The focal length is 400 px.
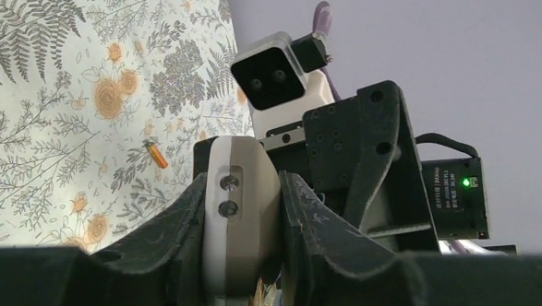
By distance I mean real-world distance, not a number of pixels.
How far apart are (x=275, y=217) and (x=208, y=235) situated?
0.022 meters

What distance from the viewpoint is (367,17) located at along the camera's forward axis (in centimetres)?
69.1

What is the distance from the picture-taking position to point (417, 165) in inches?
8.02

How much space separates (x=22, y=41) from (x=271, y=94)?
0.777 feet

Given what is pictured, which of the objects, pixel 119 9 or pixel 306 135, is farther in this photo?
pixel 119 9

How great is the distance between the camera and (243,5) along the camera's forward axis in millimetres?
745

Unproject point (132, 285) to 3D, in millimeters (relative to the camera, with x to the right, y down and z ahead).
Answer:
(-16, 15, 47)

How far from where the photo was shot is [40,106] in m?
0.353

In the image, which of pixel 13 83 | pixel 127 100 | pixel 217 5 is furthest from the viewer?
pixel 217 5

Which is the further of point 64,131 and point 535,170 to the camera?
point 535,170

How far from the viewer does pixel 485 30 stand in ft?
2.118

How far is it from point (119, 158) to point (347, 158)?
0.314 metres

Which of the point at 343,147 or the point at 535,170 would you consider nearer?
the point at 343,147

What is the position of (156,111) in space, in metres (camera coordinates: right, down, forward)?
(-0.152, -0.054, 0.518)

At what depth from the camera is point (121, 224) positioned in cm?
45.6

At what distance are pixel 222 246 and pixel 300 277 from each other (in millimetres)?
24

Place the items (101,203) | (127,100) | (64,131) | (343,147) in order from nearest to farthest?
(343,147) → (64,131) → (101,203) → (127,100)

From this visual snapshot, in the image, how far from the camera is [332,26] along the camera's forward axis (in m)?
0.714

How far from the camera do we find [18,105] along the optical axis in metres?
0.334

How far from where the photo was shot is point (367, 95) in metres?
0.215

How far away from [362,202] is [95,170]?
0.333 metres

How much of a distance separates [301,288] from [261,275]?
0.021 meters

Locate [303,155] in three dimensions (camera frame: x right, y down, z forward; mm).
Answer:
(21, 1, 257)
